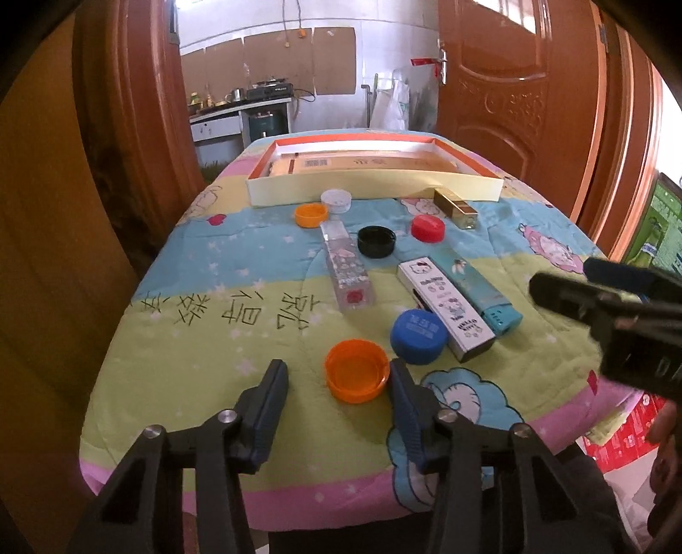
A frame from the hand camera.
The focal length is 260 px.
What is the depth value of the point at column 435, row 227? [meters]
0.203 m.

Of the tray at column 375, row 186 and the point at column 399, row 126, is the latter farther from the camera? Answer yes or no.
Yes.

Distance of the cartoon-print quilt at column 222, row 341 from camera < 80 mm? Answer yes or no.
No.

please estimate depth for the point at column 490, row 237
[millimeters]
212 mm.

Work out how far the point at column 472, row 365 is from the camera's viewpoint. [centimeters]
12.5 cm.

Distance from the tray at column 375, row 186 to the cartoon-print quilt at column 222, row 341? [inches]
8.3 in.

